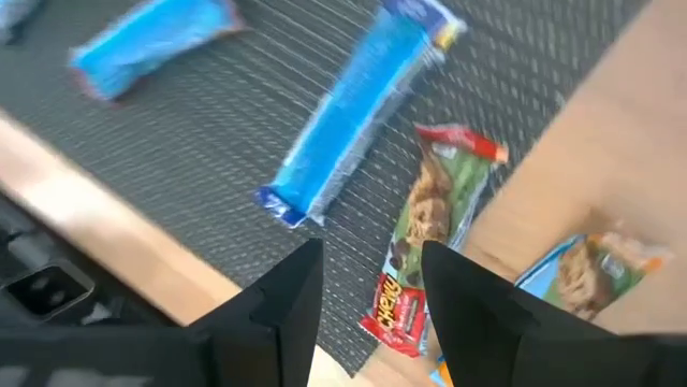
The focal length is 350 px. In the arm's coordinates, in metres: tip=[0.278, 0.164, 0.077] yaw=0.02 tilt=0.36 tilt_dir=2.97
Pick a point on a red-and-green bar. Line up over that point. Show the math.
Red-and-green bar: at (430, 232)
Where the gripper would land: (413, 190)
Error right in the image ≈ 0.010 m
Error up in the image ≈ -0.021 m
Image right, in the arm's axes = (cos(yaw), sin(yaw)) = (cos(0.02), sin(0.02)) = (1.000, 0.020)
Image up, in the arm's axes = (-sin(yaw), cos(yaw)) = (-0.020, 1.000)
Move = error right × image right + error up × image up = 0.010 × (1.000, 0.020) + (-0.021) × (-0.020, 1.000) = (0.010, -0.021) m
New position = tip + move = (0.278, 0.164) + (0.010, -0.021) = (0.288, 0.143) m
Distance to move = √(0.010² + (-0.021)²) = 0.023 m
Already lined up (within 0.02 m)? 0.023 ≥ 0.02, so no
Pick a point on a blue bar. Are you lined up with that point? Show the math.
Blue bar: at (354, 118)
Where the gripper would land: (413, 190)
Error right in the image ≈ -0.035 m
Error up in the image ≈ 0.033 m
Image right, in the arm's axes = (cos(yaw), sin(yaw)) = (cos(0.02), sin(0.02)) = (1.000, 0.020)
Image up, in the arm's axes = (-sin(yaw), cos(yaw)) = (-0.020, 1.000)
Move = error right × image right + error up × image up = -0.035 × (1.000, 0.020) + 0.033 × (-0.020, 1.000) = (-0.036, 0.032) m
New position = tip + move = (0.278, 0.164) + (-0.036, 0.032) = (0.242, 0.196) m
Distance to move = √((-0.036)² + 0.032²) = 0.048 m
Lined up (within 0.02 m)? 0.048 ≥ 0.02, so no
